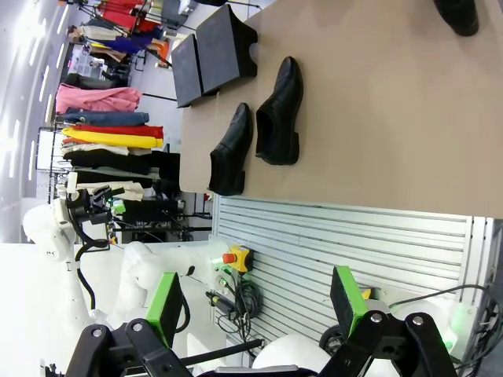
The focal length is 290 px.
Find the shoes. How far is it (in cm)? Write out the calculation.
Position in the image: (232, 149)
Edge pixels: (222, 195), (238, 105)
Apparent span = sqrt((238 - 222)^2 + (195 - 105)^2) = 91 px
Real span ≈ 26.6 cm
Depth = focal length * real span / apparent span = 290 * 26.6 / 91 = 84.8 cm
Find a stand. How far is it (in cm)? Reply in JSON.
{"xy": [216, 52], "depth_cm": 82.2}
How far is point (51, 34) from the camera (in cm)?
385.9
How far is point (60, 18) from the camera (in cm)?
391.5
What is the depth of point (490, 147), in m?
0.323
